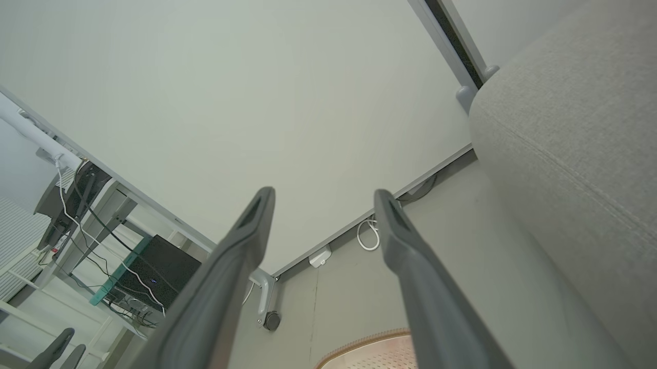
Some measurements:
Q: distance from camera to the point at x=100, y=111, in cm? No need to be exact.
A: 70
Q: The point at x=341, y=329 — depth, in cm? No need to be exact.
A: 72
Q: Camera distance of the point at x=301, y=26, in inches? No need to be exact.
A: 23
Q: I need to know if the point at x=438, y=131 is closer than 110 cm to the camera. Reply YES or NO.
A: YES.
